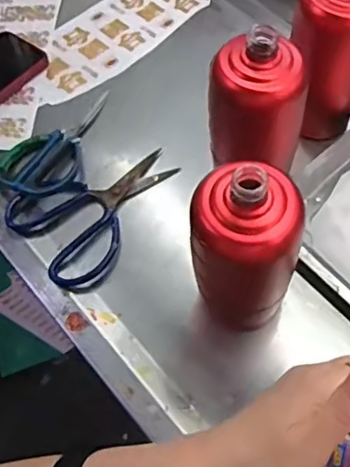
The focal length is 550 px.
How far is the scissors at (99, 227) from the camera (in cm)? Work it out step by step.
Opposite edges: (6, 225), (179, 170)
Physical size parallel to the image plane: about 18.4 cm
Size in pixels = sqrt((179 - 6)^2 + (225 - 170)^2) = 182 px
Distance from the camera = focal length * physical size / size in pixels = 550 * 18.4 / 182 = 55.6 cm
